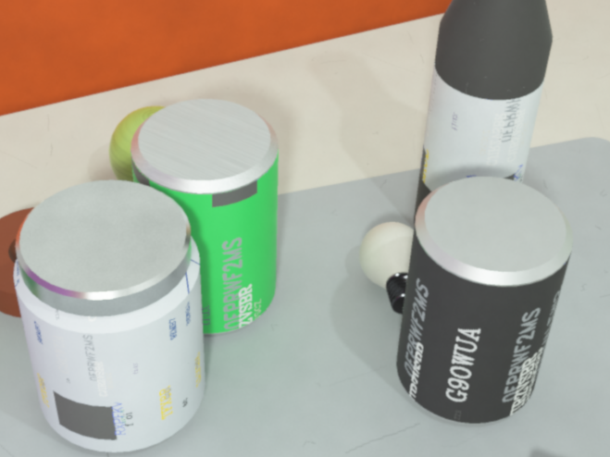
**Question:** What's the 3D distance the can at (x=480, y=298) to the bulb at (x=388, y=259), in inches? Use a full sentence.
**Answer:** The bulb at (x=388, y=259) lies at a distance from the can at (x=480, y=298) of about 4.6 inches.

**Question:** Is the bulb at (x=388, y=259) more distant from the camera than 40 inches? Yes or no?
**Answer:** no

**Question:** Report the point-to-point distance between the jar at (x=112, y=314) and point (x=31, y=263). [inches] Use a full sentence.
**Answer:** The distance of the jar at (x=112, y=314) from point (x=31, y=263) is about 1.7 inches.

